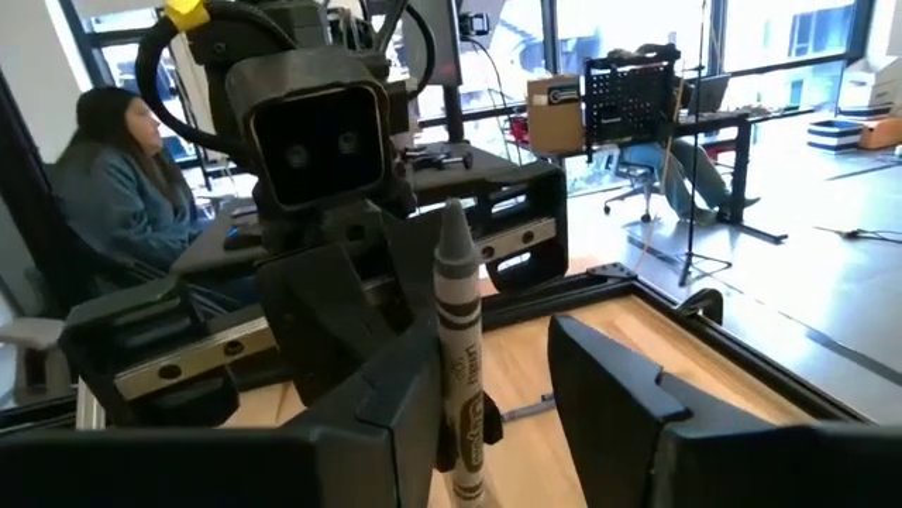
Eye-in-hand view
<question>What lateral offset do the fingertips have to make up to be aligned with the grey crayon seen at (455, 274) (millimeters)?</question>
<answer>left: 11</answer>
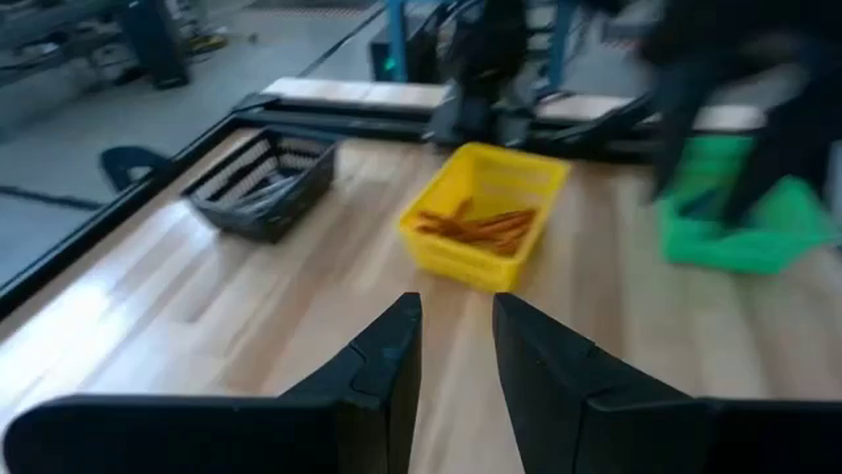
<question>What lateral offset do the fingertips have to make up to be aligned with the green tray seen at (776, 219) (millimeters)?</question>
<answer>right: 317</answer>
